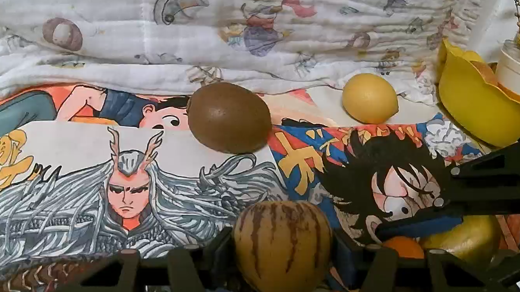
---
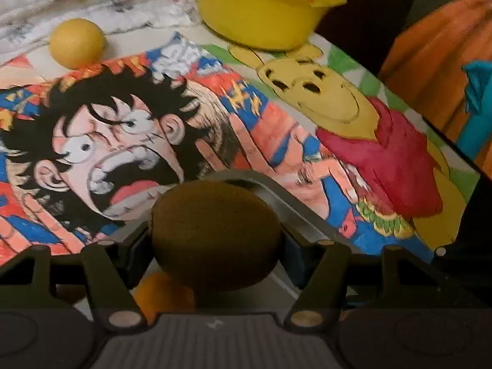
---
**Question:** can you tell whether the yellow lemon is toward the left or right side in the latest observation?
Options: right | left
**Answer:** left

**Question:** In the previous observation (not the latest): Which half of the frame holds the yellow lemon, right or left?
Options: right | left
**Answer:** right

